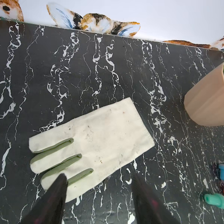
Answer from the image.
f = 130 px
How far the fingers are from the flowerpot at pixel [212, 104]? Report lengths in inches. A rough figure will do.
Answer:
Estimated at 12 inches.
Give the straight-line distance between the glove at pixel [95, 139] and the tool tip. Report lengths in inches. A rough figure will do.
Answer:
It measures 7 inches.
